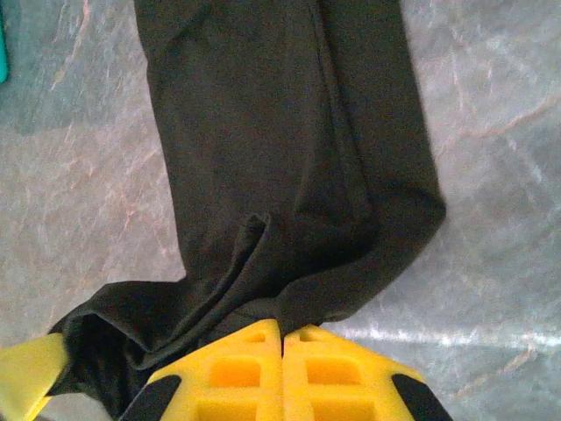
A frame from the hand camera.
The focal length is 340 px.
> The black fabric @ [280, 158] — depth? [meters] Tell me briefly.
It's about 0.195 m away.
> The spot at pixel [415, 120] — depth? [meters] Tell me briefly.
It's about 0.155 m away.
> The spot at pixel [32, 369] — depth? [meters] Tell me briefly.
It's about 0.157 m away.
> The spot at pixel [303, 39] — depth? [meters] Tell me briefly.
It's about 0.172 m away.
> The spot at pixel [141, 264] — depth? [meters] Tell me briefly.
It's about 0.295 m away.
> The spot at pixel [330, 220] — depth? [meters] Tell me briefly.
It's about 0.171 m away.
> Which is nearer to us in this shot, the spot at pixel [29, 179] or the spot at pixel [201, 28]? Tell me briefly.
The spot at pixel [201, 28] is the nearer one.
